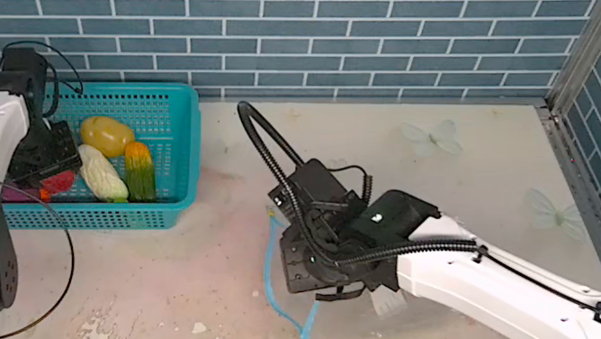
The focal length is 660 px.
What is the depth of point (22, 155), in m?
0.912
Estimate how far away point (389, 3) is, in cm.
110.5
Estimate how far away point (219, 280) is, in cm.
100.2
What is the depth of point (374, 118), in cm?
122.8
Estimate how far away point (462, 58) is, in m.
1.199
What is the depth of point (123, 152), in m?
1.106
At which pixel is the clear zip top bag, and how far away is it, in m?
(320, 318), 0.811 m
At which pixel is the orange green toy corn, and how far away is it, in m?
(138, 165), 1.080 m
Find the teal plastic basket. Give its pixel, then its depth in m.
(166, 117), 1.144 m
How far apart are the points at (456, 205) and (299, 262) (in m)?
0.462
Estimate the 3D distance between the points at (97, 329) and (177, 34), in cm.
51.4
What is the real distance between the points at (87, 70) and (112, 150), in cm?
18.9
